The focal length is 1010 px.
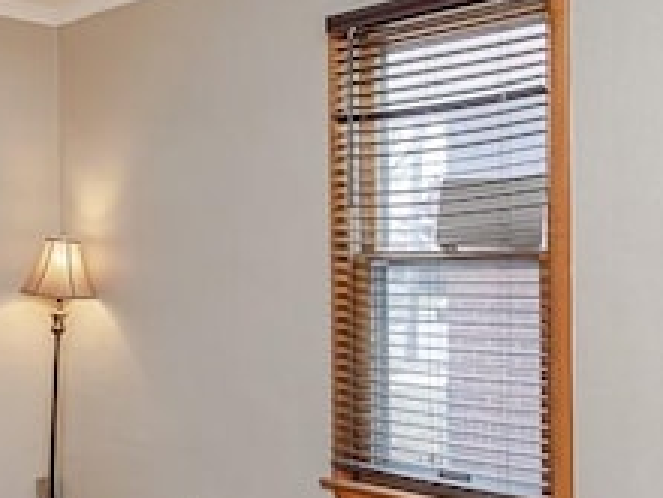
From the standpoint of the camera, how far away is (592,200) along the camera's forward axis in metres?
3.33

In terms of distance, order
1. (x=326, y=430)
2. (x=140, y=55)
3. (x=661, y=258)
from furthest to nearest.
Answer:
(x=140, y=55)
(x=326, y=430)
(x=661, y=258)

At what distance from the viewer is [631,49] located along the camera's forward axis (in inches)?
129

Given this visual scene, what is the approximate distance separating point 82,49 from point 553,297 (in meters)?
2.64

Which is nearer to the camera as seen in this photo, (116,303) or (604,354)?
(604,354)

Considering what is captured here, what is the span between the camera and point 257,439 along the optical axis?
13.6ft

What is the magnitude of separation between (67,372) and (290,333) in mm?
1458

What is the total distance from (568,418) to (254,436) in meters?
1.31

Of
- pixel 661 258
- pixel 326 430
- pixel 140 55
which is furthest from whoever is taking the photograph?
pixel 140 55

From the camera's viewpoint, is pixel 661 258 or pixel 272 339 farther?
pixel 272 339

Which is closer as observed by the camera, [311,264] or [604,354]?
[604,354]

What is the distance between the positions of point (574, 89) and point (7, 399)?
2888mm

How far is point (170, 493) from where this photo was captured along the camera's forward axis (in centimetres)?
445

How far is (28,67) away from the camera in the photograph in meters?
4.86

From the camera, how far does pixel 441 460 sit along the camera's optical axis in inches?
145

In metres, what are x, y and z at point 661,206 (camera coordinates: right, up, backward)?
(0.90, 0.11, -3.22)

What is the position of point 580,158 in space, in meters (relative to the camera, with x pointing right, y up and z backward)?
(0.71, 0.26, -3.35)

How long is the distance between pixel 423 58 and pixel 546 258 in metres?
0.84

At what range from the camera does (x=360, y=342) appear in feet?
12.7

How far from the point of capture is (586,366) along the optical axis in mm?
3329

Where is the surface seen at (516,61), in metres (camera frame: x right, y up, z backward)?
(0.56, 0.59, -3.52)

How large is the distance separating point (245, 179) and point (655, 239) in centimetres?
161

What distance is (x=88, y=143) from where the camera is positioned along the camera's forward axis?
15.9 feet
